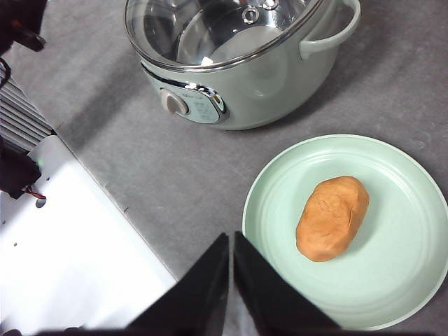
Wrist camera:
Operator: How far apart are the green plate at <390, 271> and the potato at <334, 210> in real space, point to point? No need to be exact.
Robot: 3 inches.
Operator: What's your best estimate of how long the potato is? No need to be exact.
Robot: 4 inches.
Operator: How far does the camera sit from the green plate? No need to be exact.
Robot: 12 inches.
